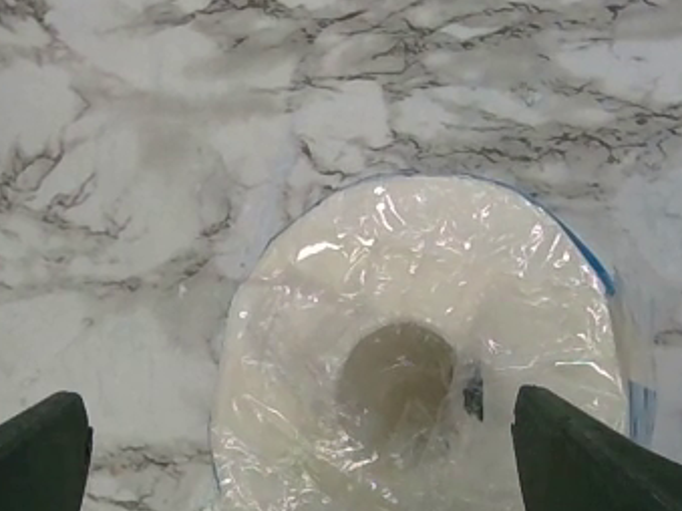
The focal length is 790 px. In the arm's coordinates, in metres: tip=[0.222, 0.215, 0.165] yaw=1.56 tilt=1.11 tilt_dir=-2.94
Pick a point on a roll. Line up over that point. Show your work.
Roll: pixel (393, 322)
Going straight down, the gripper lands at: (381, 421)
Error right in the picture ~ 0.004 m
Error up in the picture ~ 0.023 m
Picture right, in the arm's axes = (cos(yaw), sin(yaw)) = (cos(1.56), sin(1.56)) = (0.011, 1.000)
Picture up, in the arm's axes = (-sin(yaw), cos(yaw)) = (-1.000, 0.011)
Move = error right * picture right + error up * picture up = 0.004 * (0.011, 1.000) + 0.023 * (-1.000, 0.011) = (-0.023, 0.004) m
Target = tip + move = (0.222, 0.215) + (-0.023, 0.004) = (0.199, 0.219) m
Distance to move = sqrt((-0.023)**2 + 0.004**2) = 0.023 m
Lined up already (within 0.02 m)? 0.023 >= 0.02, so no
